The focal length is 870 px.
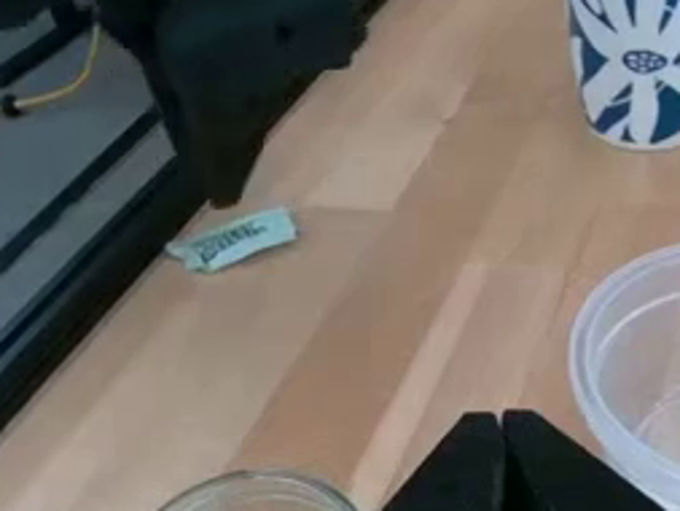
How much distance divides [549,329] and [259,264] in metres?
0.14

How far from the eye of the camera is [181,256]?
1.366 ft

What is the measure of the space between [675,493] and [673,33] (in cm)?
22.7

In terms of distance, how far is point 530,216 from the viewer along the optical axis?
1.293 ft

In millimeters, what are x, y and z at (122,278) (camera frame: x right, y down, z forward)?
(-98, 11, 405)

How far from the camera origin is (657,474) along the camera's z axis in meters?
0.22

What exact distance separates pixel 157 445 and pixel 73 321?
8.5cm

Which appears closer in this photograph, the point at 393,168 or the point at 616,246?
the point at 616,246

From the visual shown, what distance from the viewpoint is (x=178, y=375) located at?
1.150ft

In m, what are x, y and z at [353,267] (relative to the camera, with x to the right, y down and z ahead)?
(0.007, 0.006, 0.386)

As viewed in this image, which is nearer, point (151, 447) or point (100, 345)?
point (151, 447)

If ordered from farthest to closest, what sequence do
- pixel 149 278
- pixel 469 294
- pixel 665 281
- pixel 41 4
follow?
pixel 149 278
pixel 469 294
pixel 41 4
pixel 665 281

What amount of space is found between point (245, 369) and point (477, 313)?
95 millimetres

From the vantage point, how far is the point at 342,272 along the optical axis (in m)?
0.39

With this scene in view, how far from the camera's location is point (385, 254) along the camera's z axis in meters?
0.39

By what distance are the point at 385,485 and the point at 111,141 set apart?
2373 mm

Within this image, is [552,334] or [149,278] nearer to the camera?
[552,334]

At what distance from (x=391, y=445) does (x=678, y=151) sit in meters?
0.22

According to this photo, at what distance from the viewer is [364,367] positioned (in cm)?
33.5

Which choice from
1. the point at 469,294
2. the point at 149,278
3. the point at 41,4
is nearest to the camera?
the point at 41,4

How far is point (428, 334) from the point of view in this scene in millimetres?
342

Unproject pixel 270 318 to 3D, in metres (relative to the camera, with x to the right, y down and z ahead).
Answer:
(-0.029, 0.027, 0.368)

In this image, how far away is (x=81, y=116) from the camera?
269.8 cm
